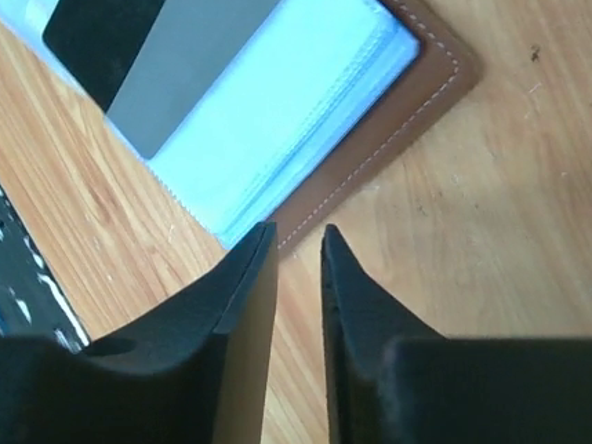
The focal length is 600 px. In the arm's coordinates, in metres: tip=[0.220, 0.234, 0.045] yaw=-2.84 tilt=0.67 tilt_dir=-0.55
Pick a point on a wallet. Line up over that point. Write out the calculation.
Wallet: pixel (439, 77)
Where the gripper would land: (337, 198)
Offset right in the picture ≈ 0.027 m
Offset up in the picture ≈ 0.039 m
Picture right, in the arm's axes = (cos(yaw), sin(yaw)) = (cos(-2.84), sin(-2.84)) = (-0.955, -0.297)
Picture up, in the arm's axes = (-sin(yaw), cos(yaw)) = (0.297, -0.955)
Move = offset right · picture right + offset up · picture up = 0.027 · (-0.955, -0.297) + 0.039 · (0.297, -0.955) = (-0.014, -0.045) m
Goal = tip + move = (0.220, 0.234) + (-0.014, -0.045) = (0.206, 0.189) m
Distance to move = √((-0.014)² + (-0.045)²) = 0.047 m
Already lined up (within 0.02 m)? 0.047 ≥ 0.02, so no
